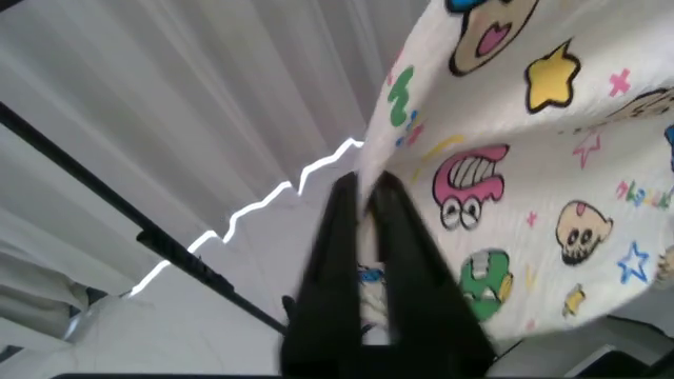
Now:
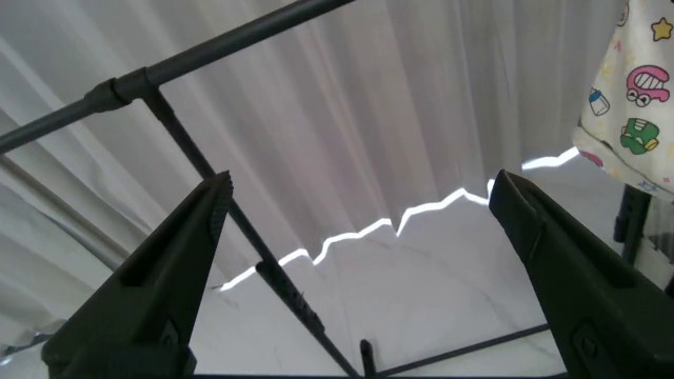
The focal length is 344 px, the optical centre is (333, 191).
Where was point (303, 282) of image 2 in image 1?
[214, 259]
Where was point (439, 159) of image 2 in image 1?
[322, 114]
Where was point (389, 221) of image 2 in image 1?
[289, 183]
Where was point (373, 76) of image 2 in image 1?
[236, 39]
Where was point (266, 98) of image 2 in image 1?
[125, 77]
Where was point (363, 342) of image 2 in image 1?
[285, 298]
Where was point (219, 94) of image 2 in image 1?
[65, 79]
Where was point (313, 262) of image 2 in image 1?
[223, 240]
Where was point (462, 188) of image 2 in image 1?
[350, 138]
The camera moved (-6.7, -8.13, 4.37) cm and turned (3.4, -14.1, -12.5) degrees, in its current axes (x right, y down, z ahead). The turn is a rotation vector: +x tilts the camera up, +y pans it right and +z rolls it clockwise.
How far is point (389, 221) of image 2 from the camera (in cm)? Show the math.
Same point in image 1: (289, 183)
Lens distortion: small
Without the rotation = (289, 183) rotated by (-3.4, 14.1, 12.5) degrees = (374, 203)
Disparity in y = 203 − 221 = -18 px
Pixels from centre = 203 − 191 = 12 px
Depth = (focal length × move down − pixels from centre × move ahead) / disparity = (344 × (-8.13) − 12 × 4.37) / (-18) = (-2796.72 − 52.44) / (-18) = -2849.16 / (-18) = 158.3 cm
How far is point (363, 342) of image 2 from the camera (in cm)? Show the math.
Same point in image 1: (285, 298)
Lens distortion: small
Without the rotation = (285, 298) rotated by (-3.4, 14.1, 12.5) degrees = (345, 315)
Disparity in y = 315 − 342 = -27 px
Pixels from centre = 315 − 191 = 124 px
Depth = (focal length × move down − pixels from centre × move ahead) / disparity = (344 × (-8.13) − 124 × 4.37) / (-27) = (-2796.72 − 541.88) / (-27) = -3338.6 / (-27) = 123.7 cm
